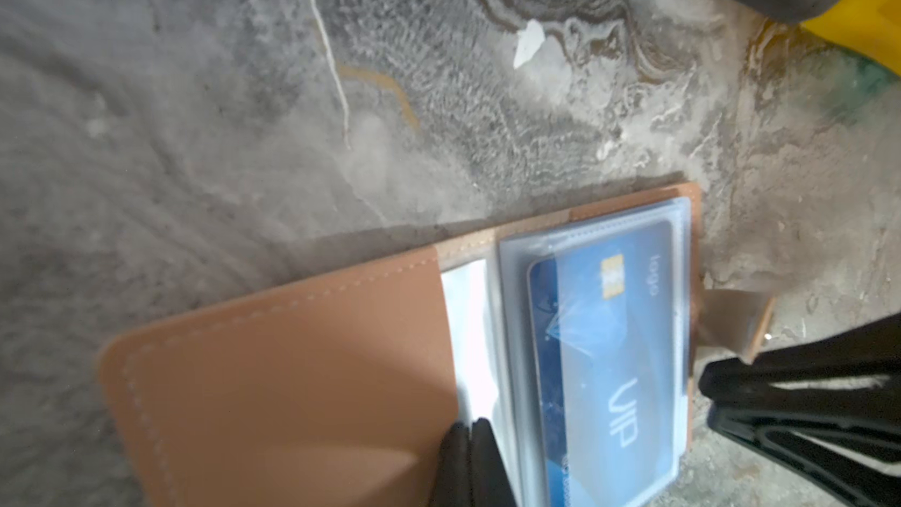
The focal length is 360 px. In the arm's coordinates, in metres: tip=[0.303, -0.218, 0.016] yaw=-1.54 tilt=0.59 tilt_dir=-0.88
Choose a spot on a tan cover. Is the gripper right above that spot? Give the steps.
Tan cover: pixel (276, 405)
Going straight down, the gripper lands at: (455, 431)
Offset right in the image ≈ -0.042 m
Offset up in the image ≈ 0.022 m
Image right, in the arm's axes = (cos(yaw), sin(yaw)) = (cos(-1.54), sin(-1.54)) = (0.031, -1.000)
Image up, in the arm's axes = (-sin(yaw), cos(yaw)) = (1.000, 0.031)
Move = offset right × image right + offset up × image up = -0.042 × (0.031, -1.000) + 0.022 × (1.000, 0.031) = (0.021, 0.043) m
Goal = tip + move = (0.303, -0.218) + (0.021, 0.043) = (0.324, -0.175) m
Distance to move = √(0.021² + 0.043²) = 0.048 m
Lined up (within 0.02 m)? 0.048 ≥ 0.02, so no
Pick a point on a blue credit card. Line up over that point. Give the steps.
Blue credit card: pixel (607, 377)
Going straight down, the gripper lands at: (455, 431)
Offset right in the image ≈ 0.047 m
Offset up in the image ≈ 0.008 m
Image right, in the arm's axes = (cos(yaw), sin(yaw)) = (cos(-1.54), sin(-1.54)) = (0.031, -1.000)
Image up, in the arm's axes = (-sin(yaw), cos(yaw)) = (1.000, 0.031)
Move = offset right × image right + offset up × image up = 0.047 × (0.031, -1.000) + 0.008 × (1.000, 0.031) = (0.009, -0.047) m
Goal = tip + move = (0.303, -0.218) + (0.009, -0.047) = (0.312, -0.265) m
Distance to move = √(0.009² + (-0.047)²) = 0.048 m
Lined up before the move (within 0.02 m)? 0.048 ≥ 0.02, so no
